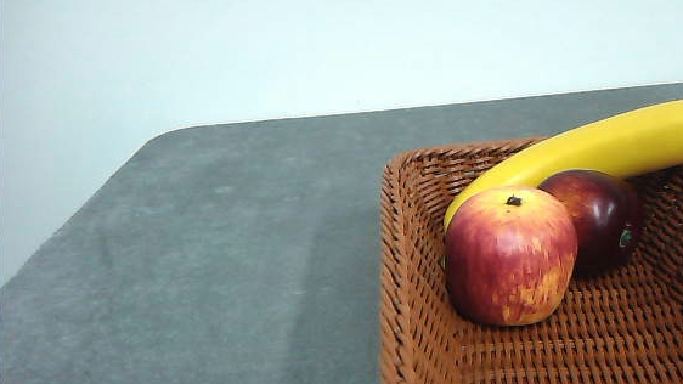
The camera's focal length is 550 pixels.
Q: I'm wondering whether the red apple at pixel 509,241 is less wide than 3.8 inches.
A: Yes.
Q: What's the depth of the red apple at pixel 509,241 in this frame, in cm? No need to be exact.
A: Close to 27 centimetres.
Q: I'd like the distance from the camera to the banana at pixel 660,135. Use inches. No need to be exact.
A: I'd estimate 13 inches.
